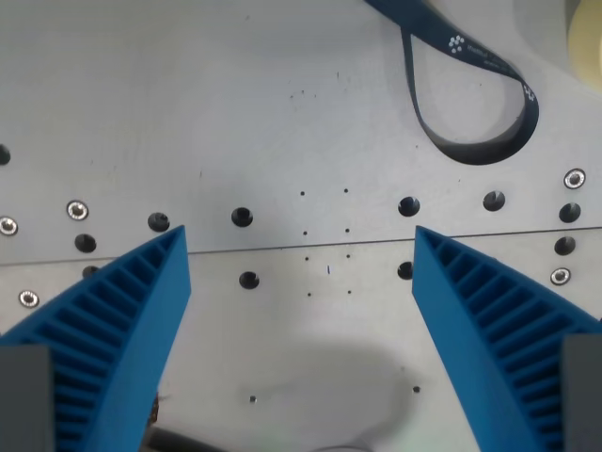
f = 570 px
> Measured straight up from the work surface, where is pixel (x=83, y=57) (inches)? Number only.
0.0
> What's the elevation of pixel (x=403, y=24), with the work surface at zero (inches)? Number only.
0.8
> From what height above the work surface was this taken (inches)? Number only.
17.4
